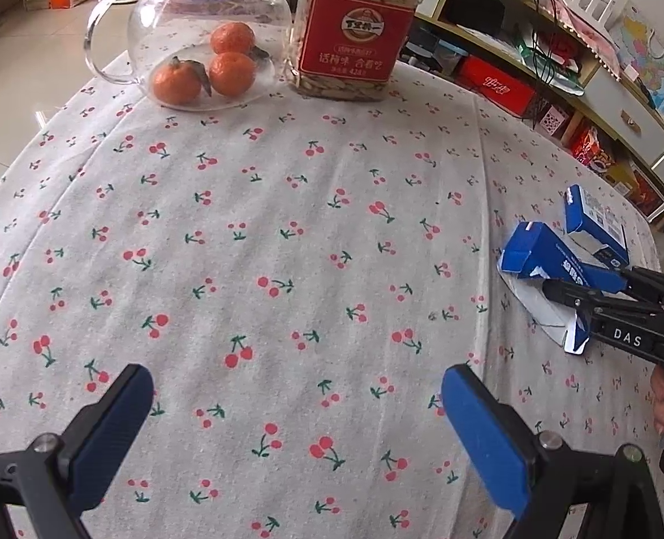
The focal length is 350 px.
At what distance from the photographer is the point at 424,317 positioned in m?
0.20

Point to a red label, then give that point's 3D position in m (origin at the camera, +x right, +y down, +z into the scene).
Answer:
(356, 40), at (0.023, -0.175, 0.225)

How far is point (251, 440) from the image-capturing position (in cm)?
14.7

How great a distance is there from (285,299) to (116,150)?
0.16 meters

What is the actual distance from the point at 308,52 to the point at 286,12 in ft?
0.15

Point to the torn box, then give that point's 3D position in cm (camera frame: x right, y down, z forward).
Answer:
(534, 255), at (15.2, -1.1, 22.9)

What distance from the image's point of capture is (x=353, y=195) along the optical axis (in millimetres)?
227

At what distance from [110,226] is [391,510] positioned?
223 millimetres

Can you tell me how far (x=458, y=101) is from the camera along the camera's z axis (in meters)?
0.32

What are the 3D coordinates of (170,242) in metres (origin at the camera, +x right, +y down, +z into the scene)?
(-0.091, -0.015, 0.181)

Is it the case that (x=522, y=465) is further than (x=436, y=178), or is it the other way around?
(x=436, y=178)

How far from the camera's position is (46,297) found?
0.14 metres

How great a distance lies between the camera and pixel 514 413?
8.0 centimetres

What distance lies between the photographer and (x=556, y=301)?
226 mm

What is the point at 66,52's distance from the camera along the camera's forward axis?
777 millimetres

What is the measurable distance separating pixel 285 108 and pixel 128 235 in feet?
0.51

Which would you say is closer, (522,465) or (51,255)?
(522,465)

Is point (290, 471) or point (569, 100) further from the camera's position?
point (569, 100)

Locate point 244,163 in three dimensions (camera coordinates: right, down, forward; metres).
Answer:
(-0.057, -0.071, 0.219)

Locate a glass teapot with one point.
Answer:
(198, 29)
